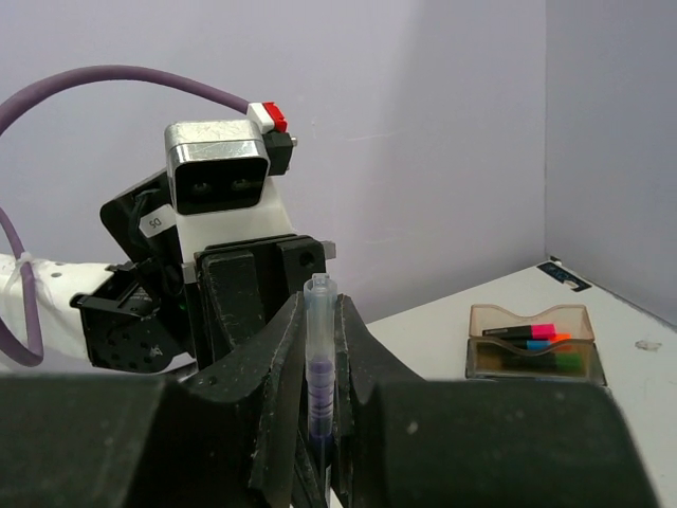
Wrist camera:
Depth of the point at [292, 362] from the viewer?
4.0 inches.

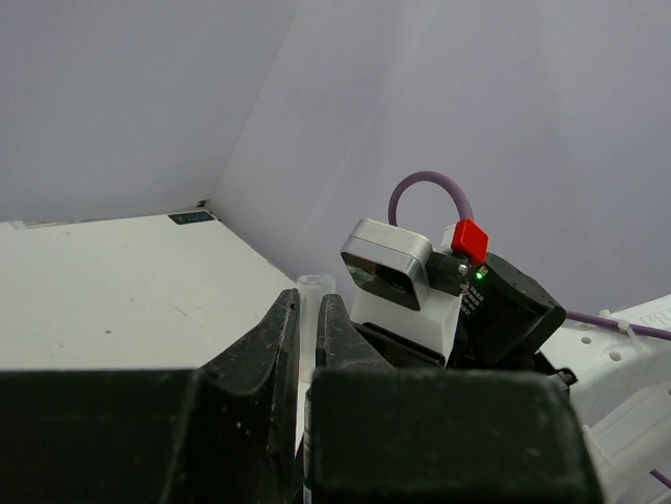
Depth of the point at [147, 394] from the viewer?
1.3 inches.

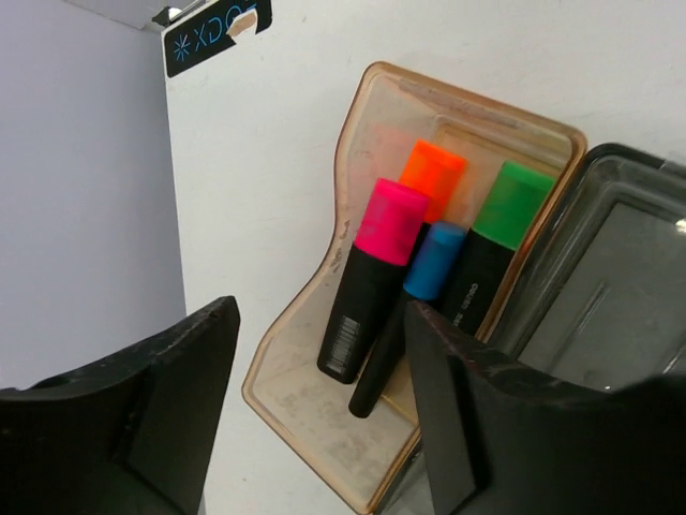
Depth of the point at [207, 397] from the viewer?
4.7 inches.

